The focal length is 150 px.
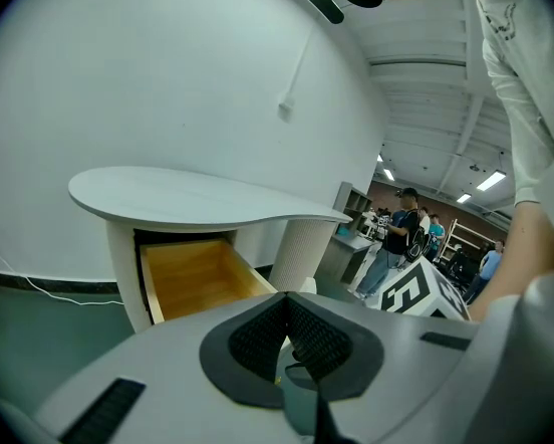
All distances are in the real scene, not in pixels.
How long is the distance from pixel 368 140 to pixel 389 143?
2.210 meters

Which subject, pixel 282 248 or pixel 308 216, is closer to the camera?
pixel 308 216

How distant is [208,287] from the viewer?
1.209ft

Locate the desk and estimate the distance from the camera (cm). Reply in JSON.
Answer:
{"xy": [192, 199], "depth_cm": 29.2}

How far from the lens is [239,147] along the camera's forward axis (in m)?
0.800

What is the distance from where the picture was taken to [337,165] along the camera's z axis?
1.425 m

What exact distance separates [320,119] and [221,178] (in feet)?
3.056

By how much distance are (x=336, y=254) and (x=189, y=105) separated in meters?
1.735

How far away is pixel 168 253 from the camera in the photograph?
1.059 ft

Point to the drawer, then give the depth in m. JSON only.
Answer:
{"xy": [196, 278], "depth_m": 0.381}

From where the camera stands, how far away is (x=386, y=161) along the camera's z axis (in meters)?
3.970

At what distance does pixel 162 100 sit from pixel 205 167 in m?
0.390

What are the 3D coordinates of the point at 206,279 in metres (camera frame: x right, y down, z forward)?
(-0.199, 0.162, 0.391)

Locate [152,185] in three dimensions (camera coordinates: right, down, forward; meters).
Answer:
(-0.294, -0.085, 0.295)

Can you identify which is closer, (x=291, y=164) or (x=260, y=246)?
(x=291, y=164)

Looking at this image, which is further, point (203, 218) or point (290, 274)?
point (290, 274)

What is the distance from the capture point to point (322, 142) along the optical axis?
1.171 metres

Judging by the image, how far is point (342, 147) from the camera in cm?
136.3

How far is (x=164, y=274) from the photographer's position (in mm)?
328
